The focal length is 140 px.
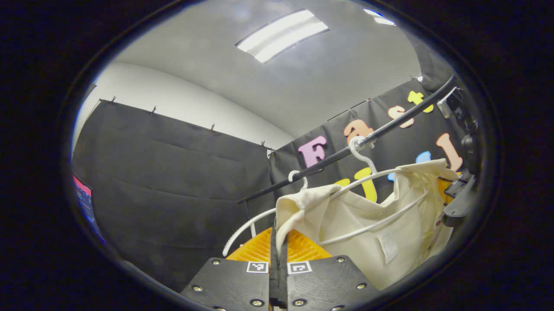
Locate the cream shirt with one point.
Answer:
(359, 257)

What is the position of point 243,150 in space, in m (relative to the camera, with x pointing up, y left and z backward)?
(0.068, 0.309, -1.313)

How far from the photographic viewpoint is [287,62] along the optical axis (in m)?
1.514

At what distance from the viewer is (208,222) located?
2.359ft

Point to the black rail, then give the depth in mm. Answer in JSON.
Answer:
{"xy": [329, 160], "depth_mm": 289}

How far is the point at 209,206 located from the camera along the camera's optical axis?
78.9 centimetres

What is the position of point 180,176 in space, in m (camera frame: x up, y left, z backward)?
(-0.147, 0.641, -0.763)

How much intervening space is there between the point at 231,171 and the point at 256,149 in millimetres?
461

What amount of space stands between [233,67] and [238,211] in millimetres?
2025

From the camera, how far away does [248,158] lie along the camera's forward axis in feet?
4.218

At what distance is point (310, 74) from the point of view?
5.520ft

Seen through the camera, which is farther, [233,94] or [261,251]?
[233,94]

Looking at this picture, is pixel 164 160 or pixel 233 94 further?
pixel 233 94

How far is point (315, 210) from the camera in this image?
152 millimetres

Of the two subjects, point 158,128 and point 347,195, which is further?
point 158,128

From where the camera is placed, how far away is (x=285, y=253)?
86mm

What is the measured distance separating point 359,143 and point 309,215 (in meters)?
0.192

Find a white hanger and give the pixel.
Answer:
(372, 177)

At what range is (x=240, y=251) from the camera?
8.2 cm

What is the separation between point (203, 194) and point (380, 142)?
124.4 centimetres
